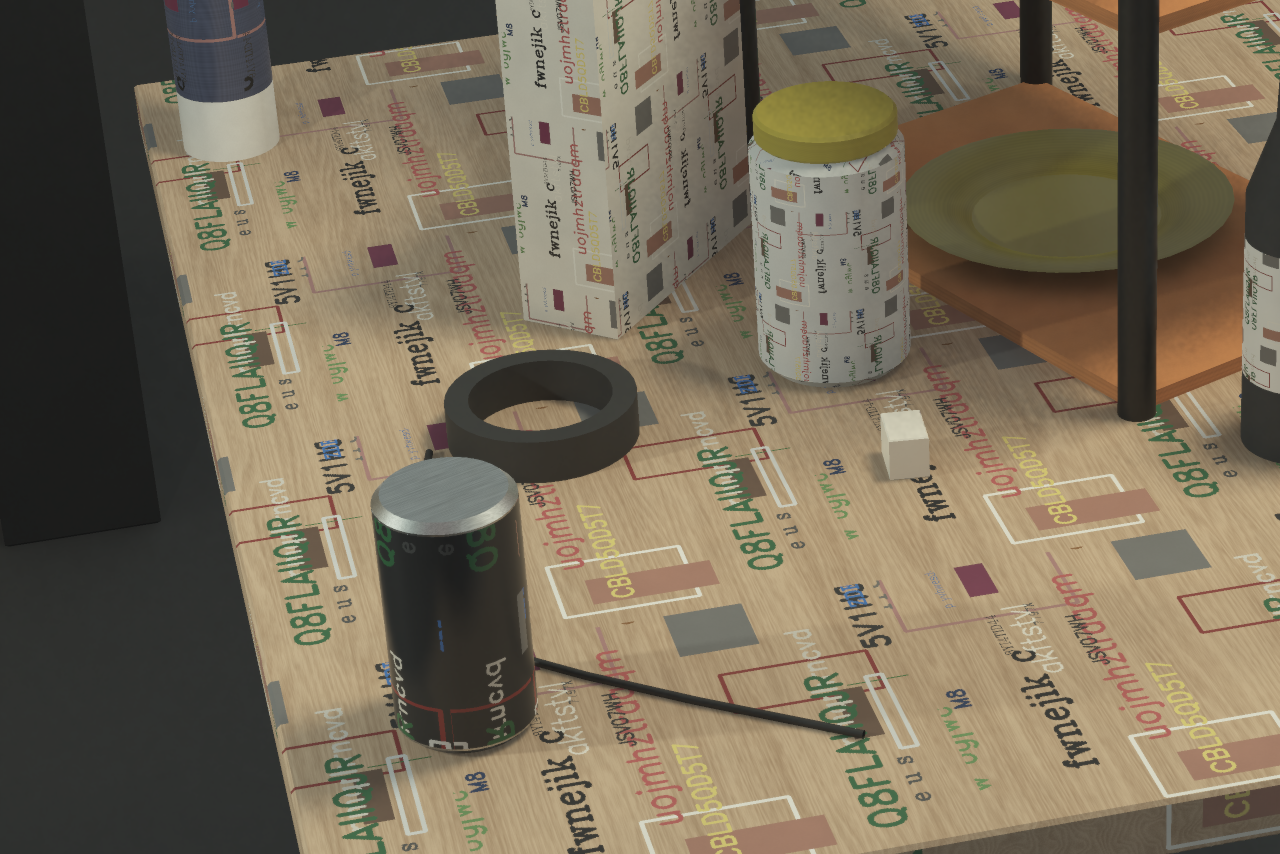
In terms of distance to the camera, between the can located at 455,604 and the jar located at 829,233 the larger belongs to the jar.
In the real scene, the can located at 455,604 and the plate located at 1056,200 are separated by 0.6 meters, point to point.
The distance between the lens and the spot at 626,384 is 1.9 meters.
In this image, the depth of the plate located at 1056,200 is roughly 2.0 meters.
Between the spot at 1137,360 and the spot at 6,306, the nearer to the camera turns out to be the spot at 1137,360.
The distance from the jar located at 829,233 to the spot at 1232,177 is 0.3 meters.
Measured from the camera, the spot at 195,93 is 2.2 meters away.
